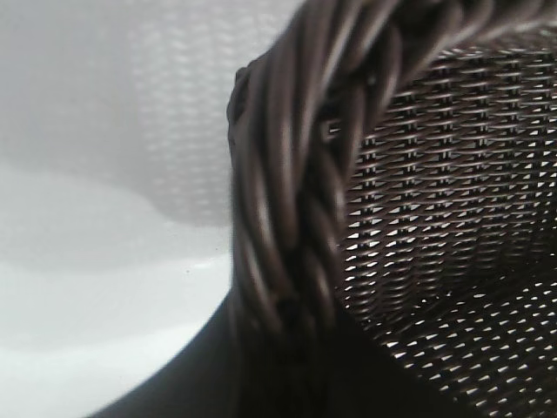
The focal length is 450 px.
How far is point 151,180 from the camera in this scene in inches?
9.29

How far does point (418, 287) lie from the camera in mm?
234

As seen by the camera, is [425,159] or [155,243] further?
[155,243]

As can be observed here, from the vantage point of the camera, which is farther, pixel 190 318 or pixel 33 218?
pixel 190 318

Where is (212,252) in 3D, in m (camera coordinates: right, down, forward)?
(-0.041, 0.031, 0.260)

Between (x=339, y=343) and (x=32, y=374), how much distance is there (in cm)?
22.2

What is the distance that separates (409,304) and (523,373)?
0.058m

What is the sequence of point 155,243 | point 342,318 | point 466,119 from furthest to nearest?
point 155,243, point 466,119, point 342,318

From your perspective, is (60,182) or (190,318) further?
(190,318)

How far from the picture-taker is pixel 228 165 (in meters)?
0.250

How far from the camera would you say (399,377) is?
7.2 cm

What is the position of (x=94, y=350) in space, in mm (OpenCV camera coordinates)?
(-104, 84, 249)

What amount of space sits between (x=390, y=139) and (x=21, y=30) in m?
0.168

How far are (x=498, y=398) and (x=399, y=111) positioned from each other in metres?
0.134

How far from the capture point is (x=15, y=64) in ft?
0.657

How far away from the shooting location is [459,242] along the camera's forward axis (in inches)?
9.09

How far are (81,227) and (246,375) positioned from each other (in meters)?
0.184

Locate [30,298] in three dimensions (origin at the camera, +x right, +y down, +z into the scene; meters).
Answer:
(-0.128, 0.051, 0.229)

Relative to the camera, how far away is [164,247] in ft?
0.814

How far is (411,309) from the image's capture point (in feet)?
0.773

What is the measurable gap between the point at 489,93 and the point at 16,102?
0.214 metres

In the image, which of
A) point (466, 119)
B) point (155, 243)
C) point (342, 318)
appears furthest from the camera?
point (155, 243)

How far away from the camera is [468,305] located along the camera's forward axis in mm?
232
